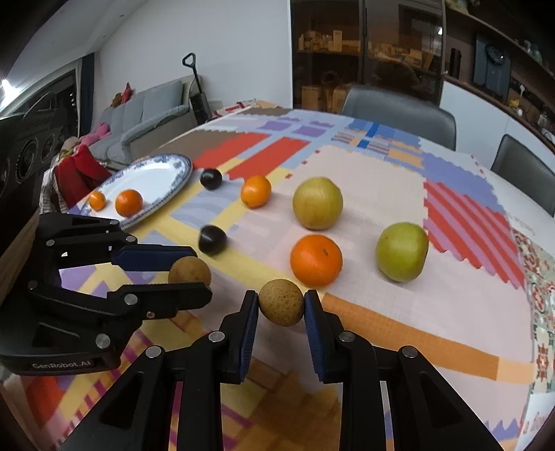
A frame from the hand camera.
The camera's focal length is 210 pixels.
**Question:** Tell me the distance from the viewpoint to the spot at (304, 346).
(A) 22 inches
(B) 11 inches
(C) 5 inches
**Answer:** C

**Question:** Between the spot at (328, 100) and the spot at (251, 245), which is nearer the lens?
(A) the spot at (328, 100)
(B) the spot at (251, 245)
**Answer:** B

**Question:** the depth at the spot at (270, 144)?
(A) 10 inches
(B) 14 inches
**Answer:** B

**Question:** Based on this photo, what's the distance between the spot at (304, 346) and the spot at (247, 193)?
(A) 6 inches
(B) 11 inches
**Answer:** A

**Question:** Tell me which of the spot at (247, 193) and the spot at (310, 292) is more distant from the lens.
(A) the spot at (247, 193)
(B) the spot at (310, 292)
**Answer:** A

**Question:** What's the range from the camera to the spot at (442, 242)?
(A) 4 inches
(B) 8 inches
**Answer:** B

